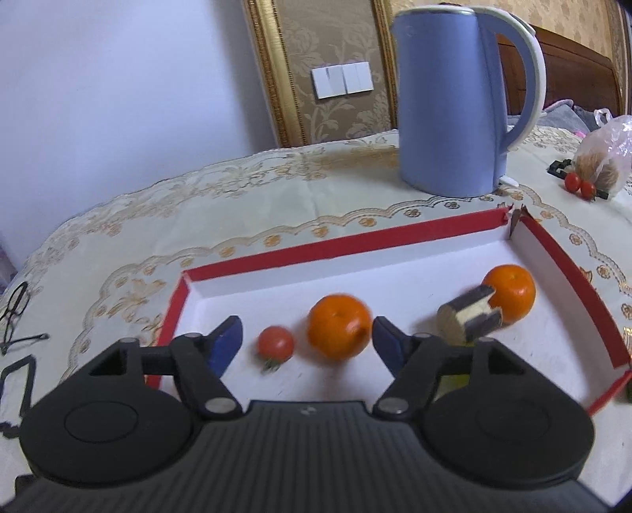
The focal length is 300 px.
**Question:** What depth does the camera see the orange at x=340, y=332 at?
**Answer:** 17.0 centimeters

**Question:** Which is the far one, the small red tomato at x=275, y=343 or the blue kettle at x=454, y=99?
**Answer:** the blue kettle

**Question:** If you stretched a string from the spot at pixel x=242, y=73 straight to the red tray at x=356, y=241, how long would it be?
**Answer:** 73.7 centimeters

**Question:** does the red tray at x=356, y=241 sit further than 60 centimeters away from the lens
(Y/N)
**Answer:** N

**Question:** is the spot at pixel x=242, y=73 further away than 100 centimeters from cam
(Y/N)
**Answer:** N

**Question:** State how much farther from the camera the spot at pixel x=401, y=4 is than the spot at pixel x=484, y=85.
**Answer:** 40.6 centimeters

